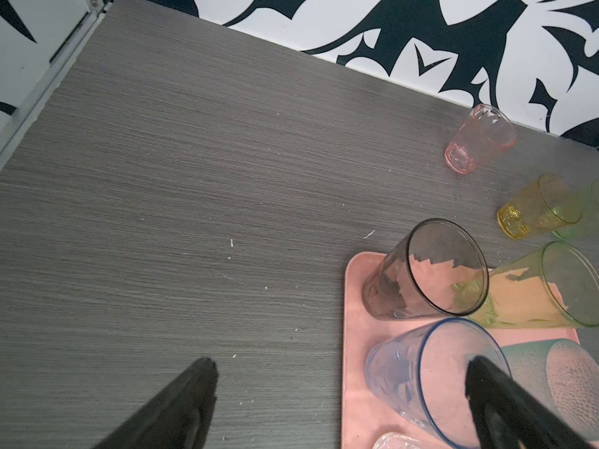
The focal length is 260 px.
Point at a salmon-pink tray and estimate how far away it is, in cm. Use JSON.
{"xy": [370, 418], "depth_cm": 28.9}
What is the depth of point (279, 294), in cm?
31.5
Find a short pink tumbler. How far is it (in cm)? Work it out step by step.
Location: (469, 155)
Endpoints: (465, 121), (489, 159)
Apparent size = √((489 − 465)² + (159 − 121)²) = 45 px
Actual size ≈ 7.4 cm
Depth = focal length × actual size / apparent size = 260 × 7.4 / 45 = 42.8 cm
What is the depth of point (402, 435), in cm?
29.1
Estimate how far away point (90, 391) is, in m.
0.23
